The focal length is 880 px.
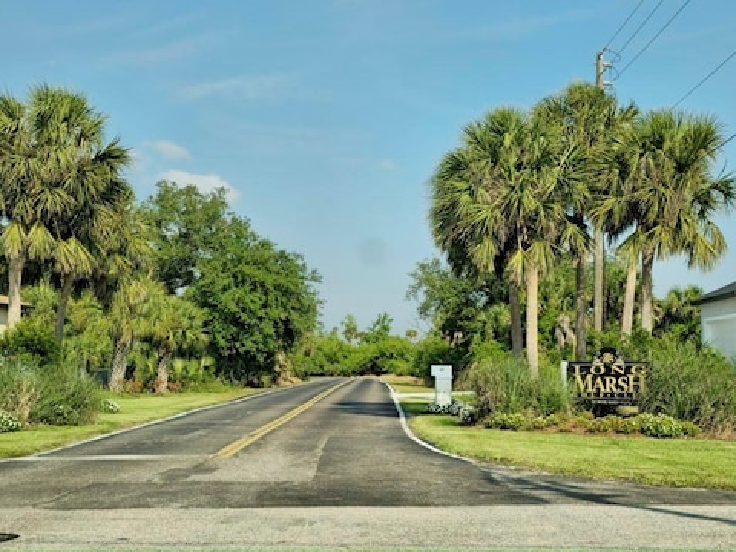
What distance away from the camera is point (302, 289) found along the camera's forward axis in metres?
63.3

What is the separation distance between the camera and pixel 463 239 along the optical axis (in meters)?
26.2

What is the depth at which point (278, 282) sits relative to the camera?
59.4m

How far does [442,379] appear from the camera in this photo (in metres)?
29.2

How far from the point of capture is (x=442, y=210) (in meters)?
27.0

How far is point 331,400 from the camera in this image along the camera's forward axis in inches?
1546

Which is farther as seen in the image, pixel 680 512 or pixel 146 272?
pixel 146 272

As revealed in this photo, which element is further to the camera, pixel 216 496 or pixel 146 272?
pixel 146 272

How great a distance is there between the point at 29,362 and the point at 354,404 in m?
15.5

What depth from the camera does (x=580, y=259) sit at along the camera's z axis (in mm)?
27243

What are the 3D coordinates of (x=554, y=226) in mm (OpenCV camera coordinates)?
(5465, -1462, 25683)

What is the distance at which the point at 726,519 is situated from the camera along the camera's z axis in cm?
949

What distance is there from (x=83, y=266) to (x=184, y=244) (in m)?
41.0

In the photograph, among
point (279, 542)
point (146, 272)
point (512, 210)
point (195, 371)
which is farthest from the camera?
point (195, 371)

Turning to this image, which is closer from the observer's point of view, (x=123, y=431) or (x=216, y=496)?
(x=216, y=496)

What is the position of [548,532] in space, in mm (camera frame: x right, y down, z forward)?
(1782, 2540, 8660)

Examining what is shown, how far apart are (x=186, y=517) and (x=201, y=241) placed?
60.0 metres

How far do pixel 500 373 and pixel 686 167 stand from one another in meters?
9.40

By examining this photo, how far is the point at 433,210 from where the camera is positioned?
27.3 m

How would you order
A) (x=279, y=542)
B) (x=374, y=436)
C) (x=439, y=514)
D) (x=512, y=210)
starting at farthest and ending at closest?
(x=512, y=210)
(x=374, y=436)
(x=439, y=514)
(x=279, y=542)

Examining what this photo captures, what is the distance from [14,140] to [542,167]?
51.8ft

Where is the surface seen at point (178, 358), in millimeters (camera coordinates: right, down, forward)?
(-11175, 4843, 52058)

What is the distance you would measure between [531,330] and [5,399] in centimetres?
1454
